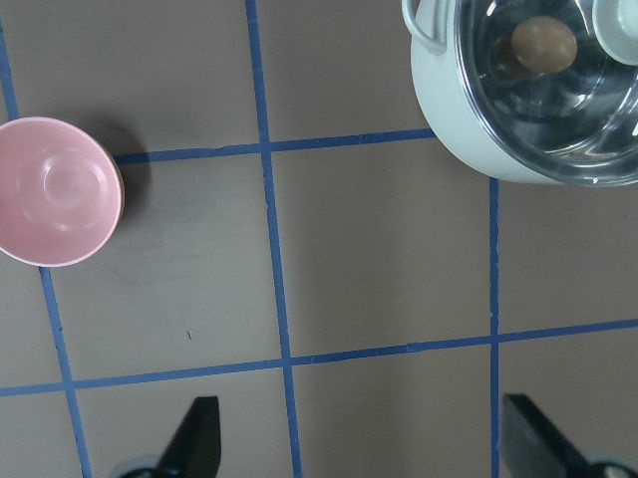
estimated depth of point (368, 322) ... 51 centimetres
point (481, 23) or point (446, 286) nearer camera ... point (481, 23)
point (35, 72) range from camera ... 44 centimetres
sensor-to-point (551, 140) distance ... 44 centimetres
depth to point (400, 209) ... 49 centimetres
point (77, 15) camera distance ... 43 centimetres
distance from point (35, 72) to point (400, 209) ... 39 centimetres
